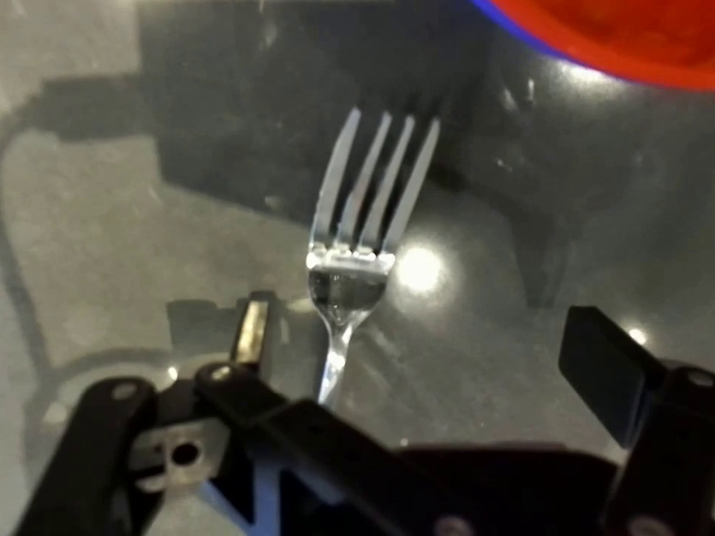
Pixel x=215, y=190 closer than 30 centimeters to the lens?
Yes.
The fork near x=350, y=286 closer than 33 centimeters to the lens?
Yes.
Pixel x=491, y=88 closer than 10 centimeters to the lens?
No.
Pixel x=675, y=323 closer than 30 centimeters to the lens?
Yes.
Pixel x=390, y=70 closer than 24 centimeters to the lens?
Yes.
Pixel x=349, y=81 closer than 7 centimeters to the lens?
No.
